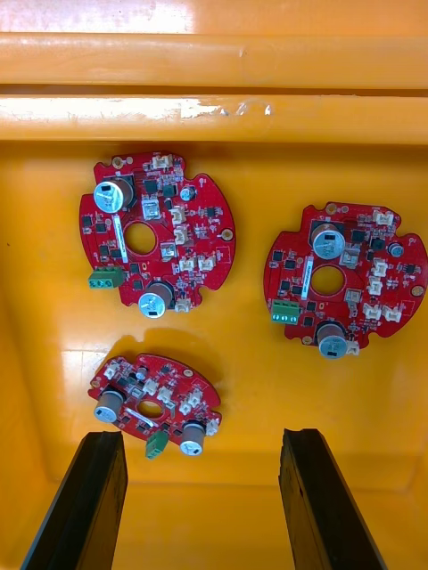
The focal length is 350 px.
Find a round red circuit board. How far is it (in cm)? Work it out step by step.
Position in the image: (180, 394)
Edge pixels: (91, 381), (221, 416)
Span in the image = sqrt((221 - 91)**2 + (416 - 381)**2) = 135 px
Physical span ~ 9.5 cm
Depth = focal length * physical span / span in the image = 350 * 9.5 / 135 = 24.6 cm
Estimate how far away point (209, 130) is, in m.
0.124
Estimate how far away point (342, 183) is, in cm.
19.1
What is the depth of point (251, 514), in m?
0.272
